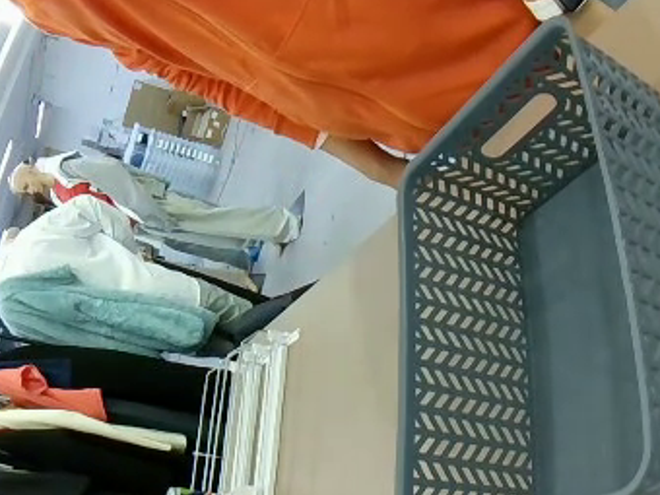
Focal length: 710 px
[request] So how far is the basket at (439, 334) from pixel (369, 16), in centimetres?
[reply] about 27.1 cm
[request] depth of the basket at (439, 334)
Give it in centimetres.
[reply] about 48.7 cm
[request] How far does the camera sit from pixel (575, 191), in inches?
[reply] about 21.1 in
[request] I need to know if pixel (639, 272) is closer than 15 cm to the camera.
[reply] no
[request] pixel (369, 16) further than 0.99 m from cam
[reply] no
